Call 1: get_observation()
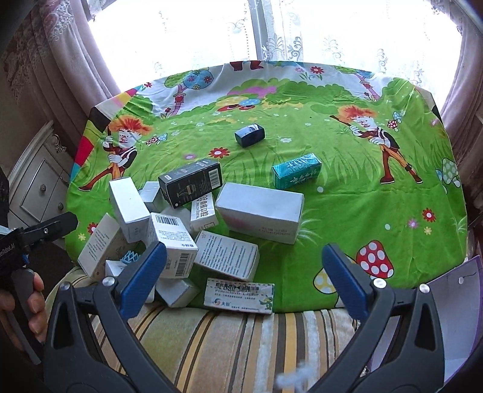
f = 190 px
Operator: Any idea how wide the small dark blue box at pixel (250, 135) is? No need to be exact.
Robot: around 4 cm
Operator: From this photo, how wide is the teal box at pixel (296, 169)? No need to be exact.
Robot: around 3 cm
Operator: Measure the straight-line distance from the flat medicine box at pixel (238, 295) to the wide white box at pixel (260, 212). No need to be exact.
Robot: around 9 cm
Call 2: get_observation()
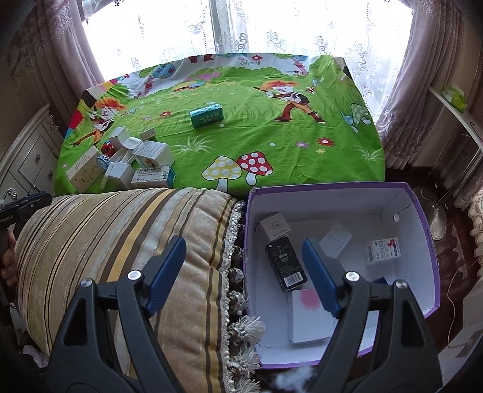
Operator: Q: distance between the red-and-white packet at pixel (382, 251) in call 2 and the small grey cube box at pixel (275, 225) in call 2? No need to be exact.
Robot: around 21 cm
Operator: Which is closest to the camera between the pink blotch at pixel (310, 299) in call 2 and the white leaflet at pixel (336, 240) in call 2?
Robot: the pink blotch
